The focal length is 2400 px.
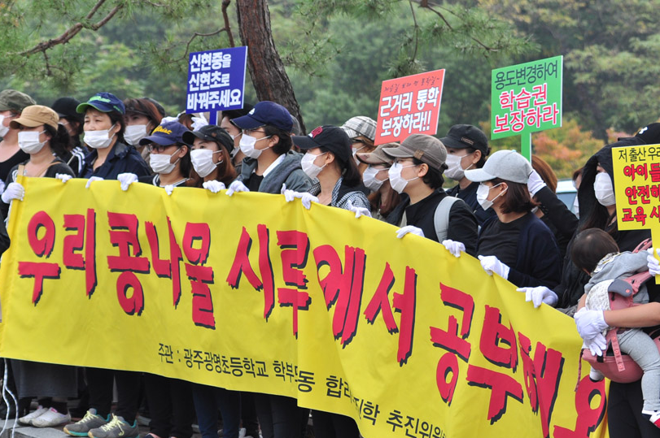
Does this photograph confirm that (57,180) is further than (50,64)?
No

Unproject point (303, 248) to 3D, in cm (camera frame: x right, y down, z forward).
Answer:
(-15, 17, 1370)

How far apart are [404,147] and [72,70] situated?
1318 cm

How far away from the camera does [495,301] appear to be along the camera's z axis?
11459 millimetres

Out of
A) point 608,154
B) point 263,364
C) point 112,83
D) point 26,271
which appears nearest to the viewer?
point 608,154

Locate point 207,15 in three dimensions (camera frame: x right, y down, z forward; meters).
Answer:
(-1.38, -2.31, 27.19)

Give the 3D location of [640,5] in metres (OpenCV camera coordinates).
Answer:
(10.04, -6.93, 77.90)

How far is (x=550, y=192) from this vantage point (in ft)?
44.5

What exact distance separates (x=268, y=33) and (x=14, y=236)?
704cm

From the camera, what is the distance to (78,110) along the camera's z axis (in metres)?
17.7

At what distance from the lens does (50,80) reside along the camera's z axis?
2575 cm

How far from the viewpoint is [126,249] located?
15.9 meters

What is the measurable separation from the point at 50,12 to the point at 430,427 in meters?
13.1

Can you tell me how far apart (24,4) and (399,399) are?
43.6 feet

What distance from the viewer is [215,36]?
30812mm

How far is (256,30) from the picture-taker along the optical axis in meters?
23.3

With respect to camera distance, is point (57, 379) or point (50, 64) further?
point (50, 64)

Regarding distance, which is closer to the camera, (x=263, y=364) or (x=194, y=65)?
(x=263, y=364)

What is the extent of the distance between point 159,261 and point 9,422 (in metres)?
2.39

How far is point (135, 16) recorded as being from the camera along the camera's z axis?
81.1ft

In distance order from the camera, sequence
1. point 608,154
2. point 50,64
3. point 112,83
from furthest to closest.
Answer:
point 112,83 → point 50,64 → point 608,154

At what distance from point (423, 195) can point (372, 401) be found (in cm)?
115

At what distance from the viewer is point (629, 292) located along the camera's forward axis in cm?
1015
